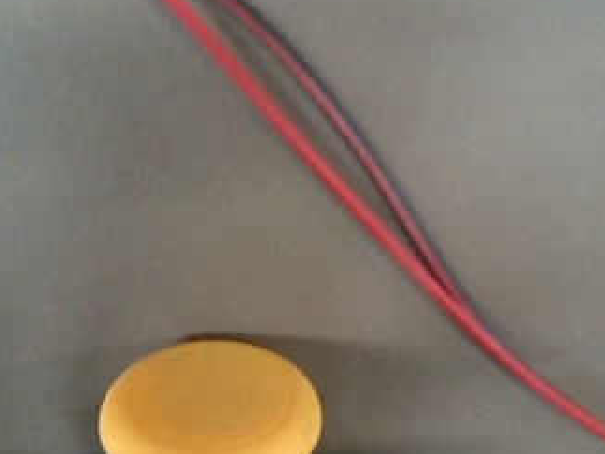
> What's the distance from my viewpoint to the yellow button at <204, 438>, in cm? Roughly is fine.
12 cm
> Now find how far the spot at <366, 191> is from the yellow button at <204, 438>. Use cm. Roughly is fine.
5 cm
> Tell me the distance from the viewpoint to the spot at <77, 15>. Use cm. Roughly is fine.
12 cm
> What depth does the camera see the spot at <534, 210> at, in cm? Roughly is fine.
13 cm
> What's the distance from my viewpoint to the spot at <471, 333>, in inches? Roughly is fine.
6 in
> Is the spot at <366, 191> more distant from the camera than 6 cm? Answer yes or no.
yes
